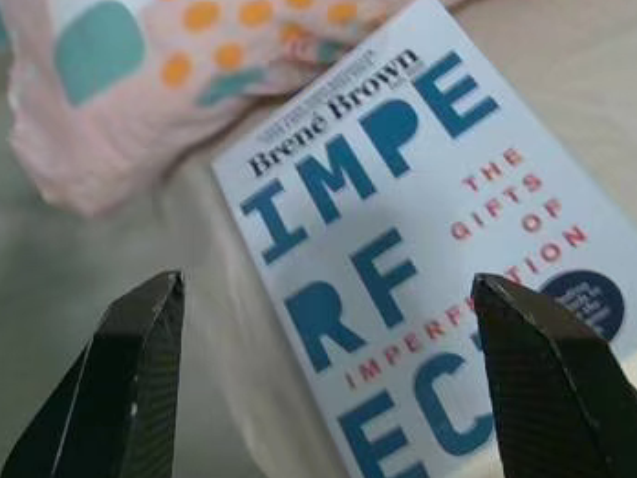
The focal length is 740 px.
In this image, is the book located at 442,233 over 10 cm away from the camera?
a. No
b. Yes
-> b. Yes
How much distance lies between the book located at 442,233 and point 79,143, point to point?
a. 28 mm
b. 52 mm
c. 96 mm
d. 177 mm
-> d. 177 mm
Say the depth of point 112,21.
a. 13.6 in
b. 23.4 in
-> a. 13.6 in
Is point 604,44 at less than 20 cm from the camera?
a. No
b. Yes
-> a. No
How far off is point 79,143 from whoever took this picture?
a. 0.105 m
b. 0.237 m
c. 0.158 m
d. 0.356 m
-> d. 0.356 m
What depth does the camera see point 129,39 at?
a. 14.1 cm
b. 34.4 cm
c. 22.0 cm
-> b. 34.4 cm
